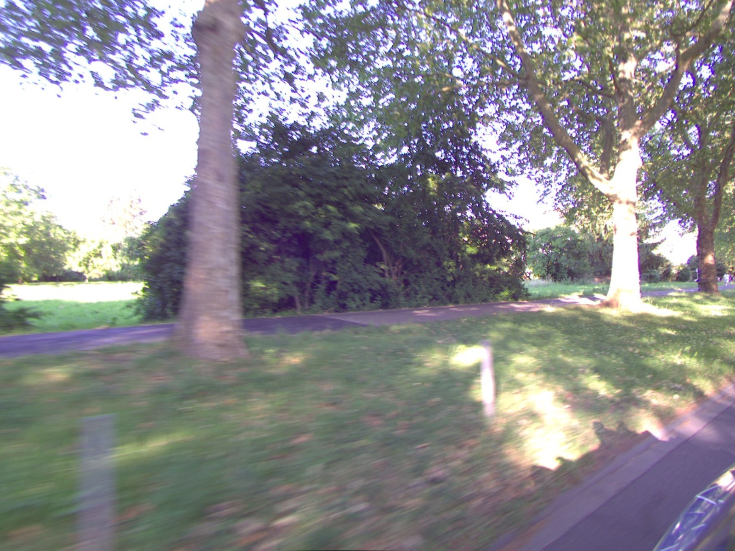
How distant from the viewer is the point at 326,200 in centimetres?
1390

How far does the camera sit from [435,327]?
32.6ft

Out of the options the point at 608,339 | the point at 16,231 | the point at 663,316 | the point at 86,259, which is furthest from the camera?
the point at 86,259

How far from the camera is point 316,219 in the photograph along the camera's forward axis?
1339 cm

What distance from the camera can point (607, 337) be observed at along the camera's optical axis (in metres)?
9.22

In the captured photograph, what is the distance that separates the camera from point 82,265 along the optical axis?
56.5 meters

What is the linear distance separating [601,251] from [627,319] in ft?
177

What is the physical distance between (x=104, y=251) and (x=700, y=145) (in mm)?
61898

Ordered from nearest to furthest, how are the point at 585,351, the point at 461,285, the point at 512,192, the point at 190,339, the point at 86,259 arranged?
the point at 190,339, the point at 585,351, the point at 461,285, the point at 512,192, the point at 86,259

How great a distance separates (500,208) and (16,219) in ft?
126

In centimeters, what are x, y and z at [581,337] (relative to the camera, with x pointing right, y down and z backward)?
(424, 118, -931)

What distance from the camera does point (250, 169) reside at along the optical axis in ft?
43.4

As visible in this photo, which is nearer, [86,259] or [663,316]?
[663,316]

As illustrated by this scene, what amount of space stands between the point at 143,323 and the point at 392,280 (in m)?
8.15

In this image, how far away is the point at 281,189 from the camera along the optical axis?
40.9ft

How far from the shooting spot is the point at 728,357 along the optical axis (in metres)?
7.56

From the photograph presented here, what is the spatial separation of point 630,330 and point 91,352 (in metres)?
10.4

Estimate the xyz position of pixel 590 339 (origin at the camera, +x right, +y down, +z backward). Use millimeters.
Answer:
(4350, 1194, -9163)

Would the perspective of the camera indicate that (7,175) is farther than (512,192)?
Yes

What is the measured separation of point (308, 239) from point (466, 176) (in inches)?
426

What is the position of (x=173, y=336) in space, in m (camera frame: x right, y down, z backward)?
(-2.49, 0.76, -5.74)

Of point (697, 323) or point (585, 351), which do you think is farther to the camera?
point (697, 323)

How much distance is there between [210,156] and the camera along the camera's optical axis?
591 cm
